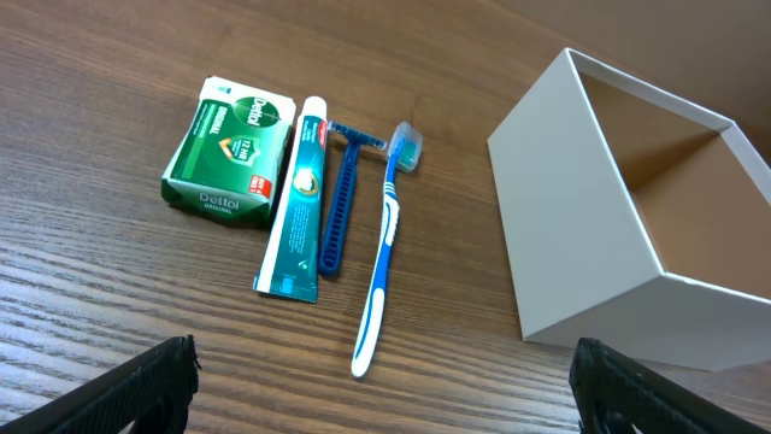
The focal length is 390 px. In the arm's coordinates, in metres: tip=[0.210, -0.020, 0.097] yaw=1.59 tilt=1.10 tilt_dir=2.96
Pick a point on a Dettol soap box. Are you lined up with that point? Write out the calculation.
Dettol soap box: pixel (221, 175)
Where the gripper would land if lowered straight down: (295, 419)
Offset right in the picture ≈ -0.060 m
Offset up in the picture ≈ 0.108 m
Picture right, in the arm's axes = (cos(yaw), sin(yaw)) = (cos(1.59), sin(1.59)) = (-0.019, 1.000)
Picture up, in the arm's axes = (-sin(yaw), cos(yaw)) = (-1.000, -0.019)
Move = offset right × picture right + offset up × picture up = -0.060 × (-0.019, 1.000) + 0.108 × (-1.000, -0.019) = (-0.107, -0.062) m
Goal = tip + move = (0.210, -0.020) + (-0.107, -0.062) = (0.103, -0.082) m
Distance to move = √((-0.107)² + (-0.062)²) = 0.124 m
Lined up (within 0.02 m)? 0.124 ≥ 0.02, so no
